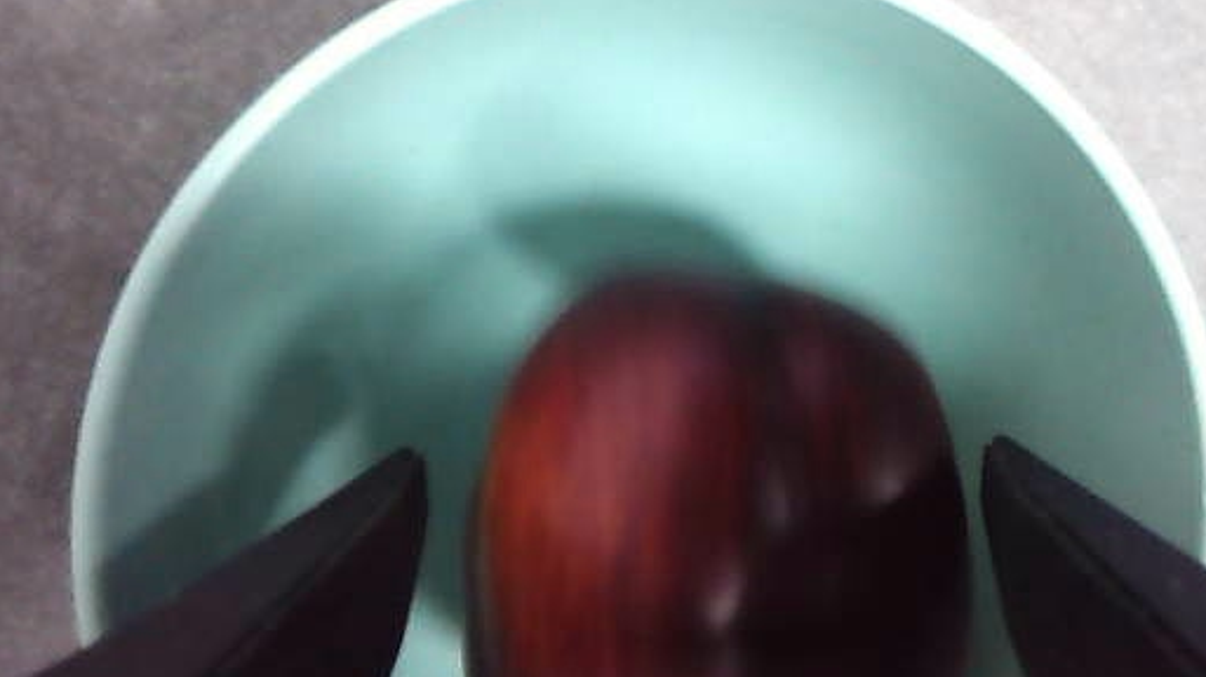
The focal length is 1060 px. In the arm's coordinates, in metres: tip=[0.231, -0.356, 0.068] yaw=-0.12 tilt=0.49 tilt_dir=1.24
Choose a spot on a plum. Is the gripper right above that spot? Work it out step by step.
Plum: at (715, 548)
Going straight down, the gripper lands at: (717, 474)
Error right in the image ≈ -0.002 m
Error up in the image ≈ -0.004 m
Image right, in the arm's axes = (cos(yaw), sin(yaw)) = (cos(-0.12), sin(-0.12)) = (0.993, -0.120)
Image up, in the arm's axes = (-sin(yaw), cos(yaw)) = (0.120, 0.993)
Move = error right × image right + error up × image up = -0.002 × (0.993, -0.120) + (-0.004) × (0.120, 0.993) = (-0.002, -0.004) m
New position = tip + move = (0.231, -0.356) + (-0.002, -0.004) = (0.229, -0.360) m
Distance to move = √((-0.002)² + (-0.004)²) = 0.004 m
Lined up (within 0.02 m)? 0.004 < 0.02, so yes
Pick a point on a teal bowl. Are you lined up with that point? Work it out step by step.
Teal bowl: at (642, 50)
Going straight down, the gripper lands at: (717, 474)
Error right in the image ≈ -0.008 m
Error up in the image ≈ 0.052 m
Image right, in the arm's axes = (cos(yaw), sin(yaw)) = (cos(-0.12), sin(-0.12)) = (0.993, -0.120)
Image up, in the arm's axes = (-sin(yaw), cos(yaw)) = (0.120, 0.993)
Move = error right × image right + error up × image up = -0.008 × (0.993, -0.120) + 0.052 × (0.120, 0.993) = (-0.002, 0.053) m
New position = tip + move = (0.231, -0.356) + (-0.002, 0.053) = (0.229, -0.303) m
Distance to move = √((-0.002)² + 0.053²) = 0.053 m
Lined up (within 0.02 m)? 0.053 ≥ 0.02, so no
